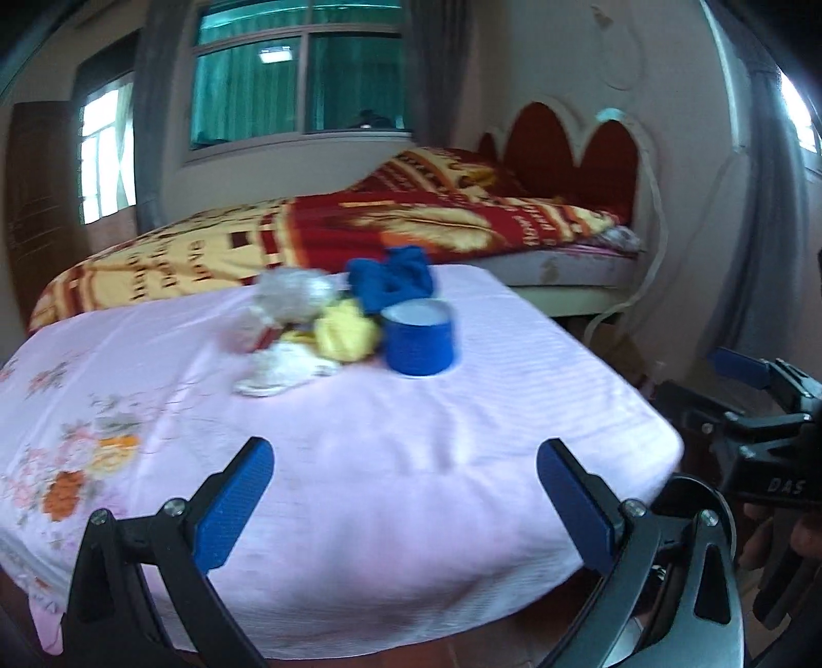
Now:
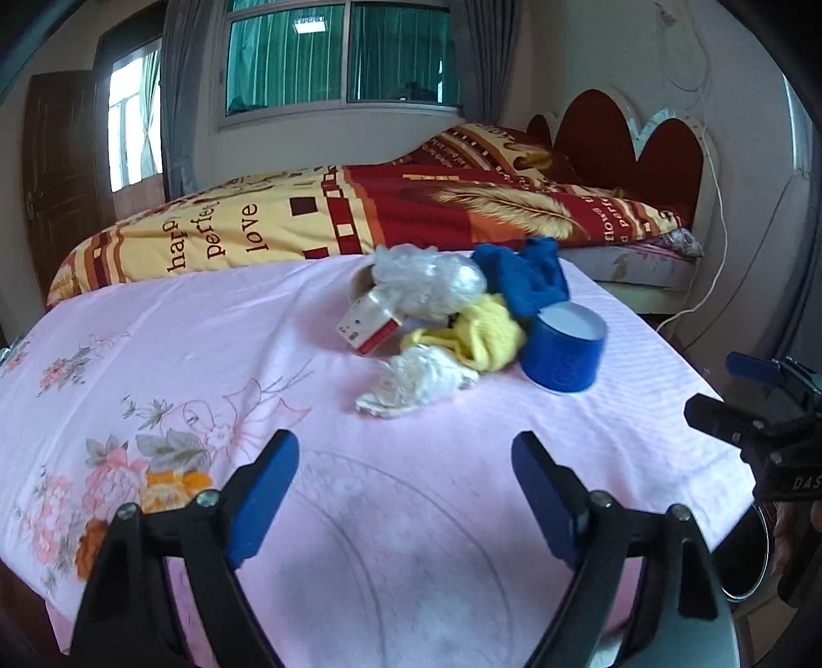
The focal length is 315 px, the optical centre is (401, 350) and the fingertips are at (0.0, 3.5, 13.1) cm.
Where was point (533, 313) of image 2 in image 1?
[379, 309]
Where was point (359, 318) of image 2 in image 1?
[249, 326]
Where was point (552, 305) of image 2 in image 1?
[404, 302]
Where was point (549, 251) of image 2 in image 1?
[413, 256]
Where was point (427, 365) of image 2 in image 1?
[281, 355]
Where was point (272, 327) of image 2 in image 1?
[200, 340]
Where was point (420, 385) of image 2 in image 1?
[273, 369]
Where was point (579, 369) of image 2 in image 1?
[426, 354]
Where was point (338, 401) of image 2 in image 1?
[230, 387]
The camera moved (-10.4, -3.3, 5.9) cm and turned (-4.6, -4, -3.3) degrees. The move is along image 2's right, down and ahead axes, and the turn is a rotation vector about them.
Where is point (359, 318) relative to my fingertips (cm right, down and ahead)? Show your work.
Match in image 1: (249, 326)
Lens distortion: too large to triangulate
Depth by eye: about 25.6 cm
Right of the camera = (x - centre x) * depth / focal length = (359 - 401) * 25.6 / 315 = -3.4 cm
Down from the camera = (y - centre y) * depth / focal length = (318 - 350) * 25.6 / 315 = -2.6 cm
From the fingertips = (right, down, depth) - fingertips = (-3.4, -2.6, 25.6) - (0.0, 3.5, 13.1) = (-3.4, -6.1, 12.5) cm
Between the fingers? no
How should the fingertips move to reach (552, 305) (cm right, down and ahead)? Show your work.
Match in image 1: (404, 302)
Lens distortion: too large to triangulate
Depth by eye: about 25.2 cm
Right of the camera: about 13.2 cm
Down from the camera: about -3.9 cm
From the fingertips = (right, down, depth) - fingertips = (13.2, -3.9, 25.2) - (0.0, 3.5, 13.1) = (13.2, -7.4, 12.1) cm
Between the fingers? no
